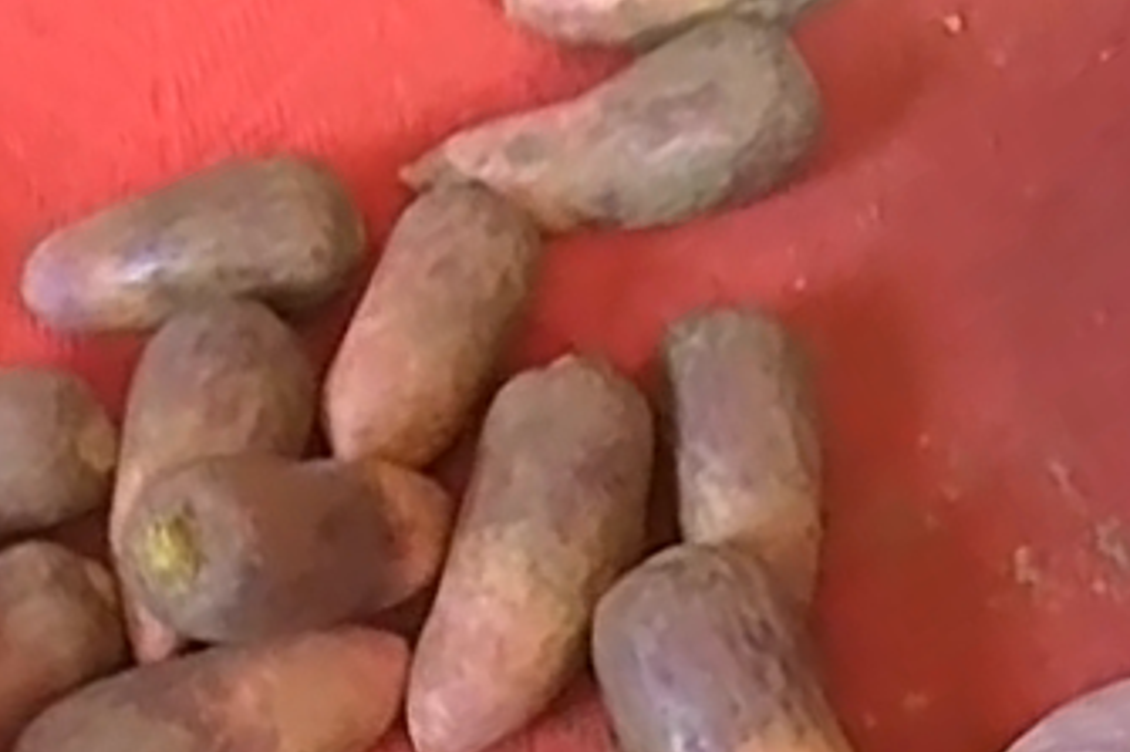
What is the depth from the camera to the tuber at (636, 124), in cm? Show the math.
Edges: (411, 186), (772, 26)
Actual size parallel to the image plane ≈ 18.2 cm
Size in pixels = √((772 - 411)² + (186 - 26)²) = 395 px
Focal length ≈ 1920 px
Distance from the camera = focal length × actual size / size in pixels = 1920 × 18.2 / 395 = 88.5 cm
